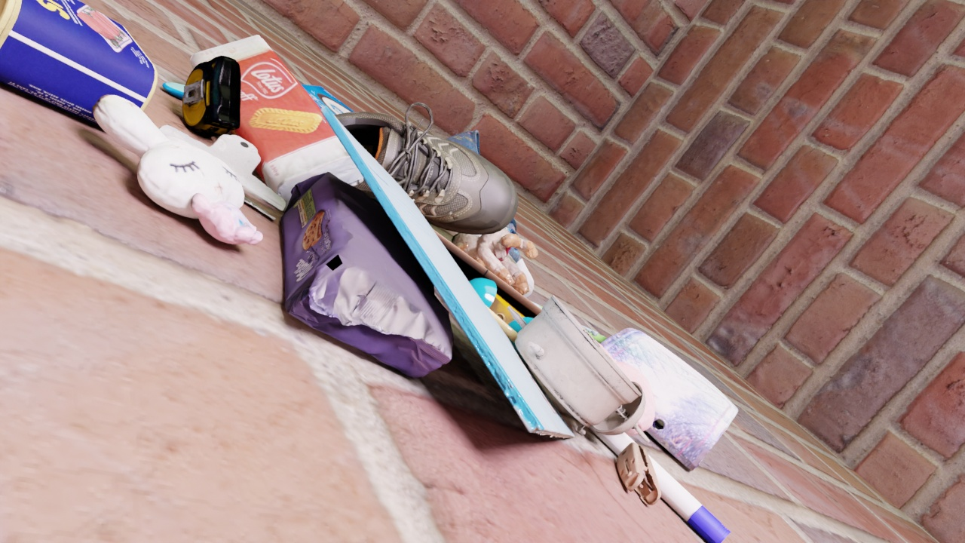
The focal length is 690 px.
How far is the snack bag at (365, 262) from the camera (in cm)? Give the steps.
Edge pixels: (299, 183), (423, 376)
True size ≈ 15.7 cm
Apparent size = √((423 − 299)² + (376 − 183)²) = 229 px
Distance from the camera = focal length × true size / apparent size = 690 × 15.7 / 229 = 47.3 cm
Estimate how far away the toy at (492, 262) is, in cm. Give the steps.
Edge pixels: (454, 235), (533, 290)
True size ≈ 11.3 cm
Apparent size = √((533 − 454)² + (290 − 235)²) = 96 px
Distance from the camera = focal length × true size / apparent size = 690 × 11.3 / 96 = 81.2 cm
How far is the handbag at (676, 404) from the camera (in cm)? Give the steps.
Edge pixels: (601, 342), (718, 441)
True size ≈ 16.9 cm
Apparent size = √((718 − 601)² + (441 − 342)²) = 153 px
Distance from the camera = focal length × true size / apparent size = 690 × 16.9 / 153 = 76.2 cm
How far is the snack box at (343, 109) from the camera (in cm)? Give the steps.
Edge pixels: (309, 84), (398, 128)
True size ≈ 13.2 cm
Apparent size = √((398 − 309)² + (128 − 84)²) = 99 px
Distance from the camera = focal length × true size / apparent size = 690 × 13.2 / 99 = 92.0 cm
